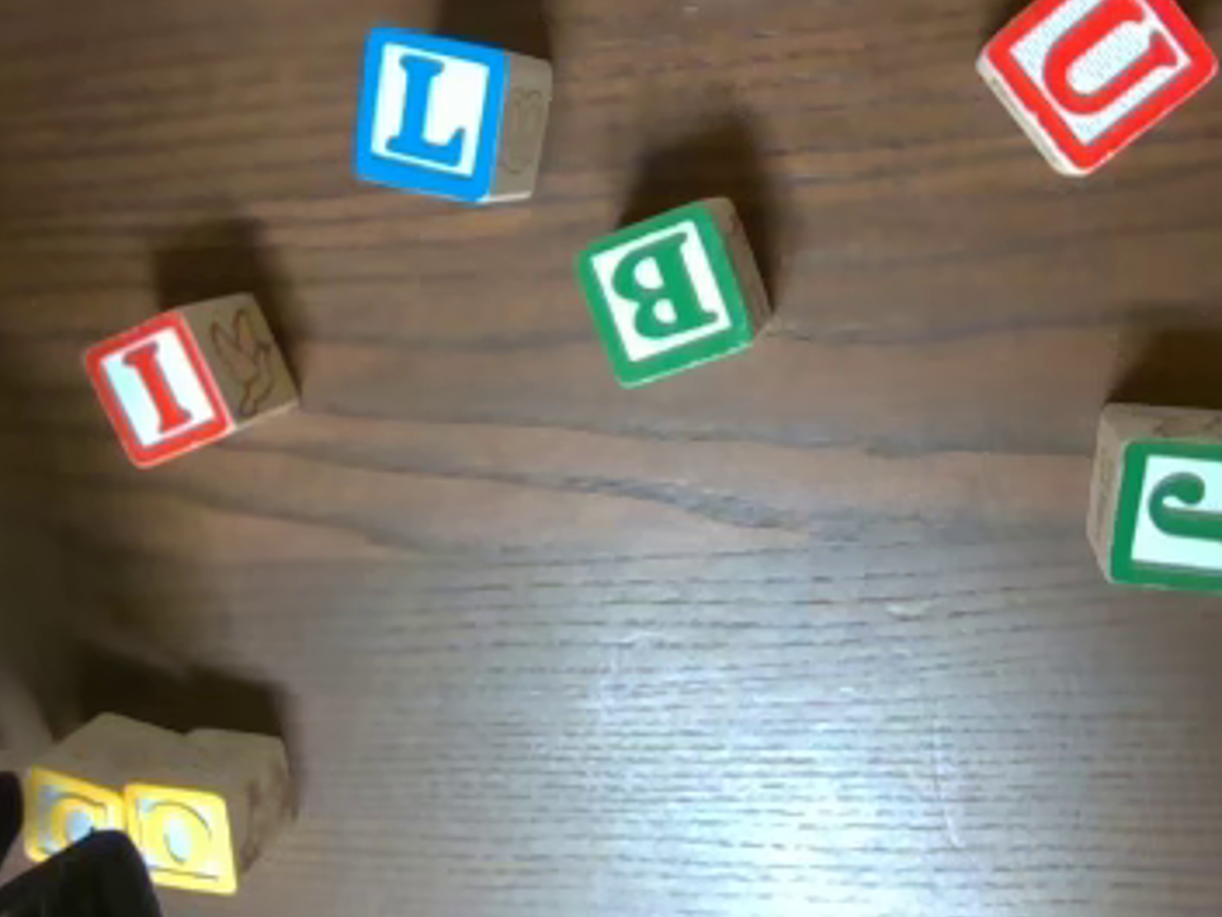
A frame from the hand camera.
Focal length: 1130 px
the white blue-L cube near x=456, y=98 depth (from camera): 22 cm
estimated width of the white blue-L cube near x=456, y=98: 4 cm
